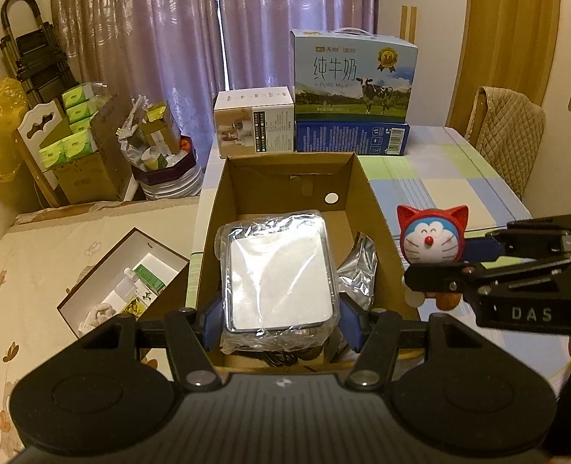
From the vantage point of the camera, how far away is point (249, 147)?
0.641m

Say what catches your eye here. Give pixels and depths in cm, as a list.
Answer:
- checked tablecloth (441, 179): 60.2 cm
- open brown cardboard box (370, 201): 37.3 cm
- crumpled silver foil bag (359, 269): 34.9 cm
- milk carton (351, 78): 52.1 cm
- white box (253, 121): 59.2 cm
- red cat hood (430, 236): 15.6 cm

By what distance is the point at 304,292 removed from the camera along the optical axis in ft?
0.460

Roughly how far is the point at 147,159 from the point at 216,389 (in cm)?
114.4

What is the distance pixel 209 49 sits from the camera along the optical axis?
48.97 inches

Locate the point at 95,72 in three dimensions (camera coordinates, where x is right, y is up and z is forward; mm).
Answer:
(-1160, 974, 1213)

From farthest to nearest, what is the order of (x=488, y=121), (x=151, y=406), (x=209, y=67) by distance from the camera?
(x=209, y=67) → (x=488, y=121) → (x=151, y=406)

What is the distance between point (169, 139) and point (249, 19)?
807 mm

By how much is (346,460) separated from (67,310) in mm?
807

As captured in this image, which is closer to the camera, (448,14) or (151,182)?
(448,14)

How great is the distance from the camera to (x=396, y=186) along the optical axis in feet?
1.913

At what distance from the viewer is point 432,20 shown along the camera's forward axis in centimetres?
69.3

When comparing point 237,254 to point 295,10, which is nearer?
point 237,254

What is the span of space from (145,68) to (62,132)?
0.641 meters

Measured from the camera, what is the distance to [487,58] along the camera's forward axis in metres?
0.600

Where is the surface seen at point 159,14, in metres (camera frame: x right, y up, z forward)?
(-0.676, 1.172, 1.052)

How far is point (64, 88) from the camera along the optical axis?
1.151m

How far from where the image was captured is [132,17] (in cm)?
102.5
